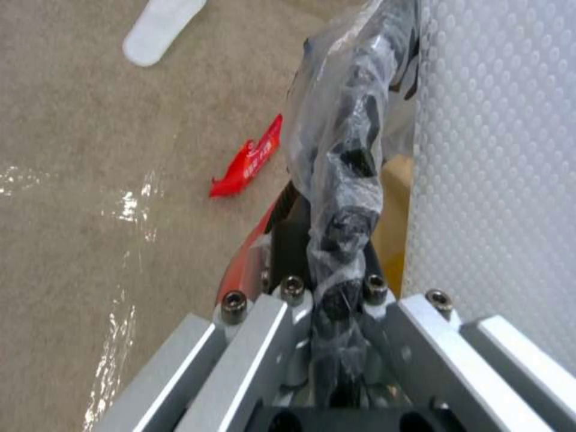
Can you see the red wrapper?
Yes
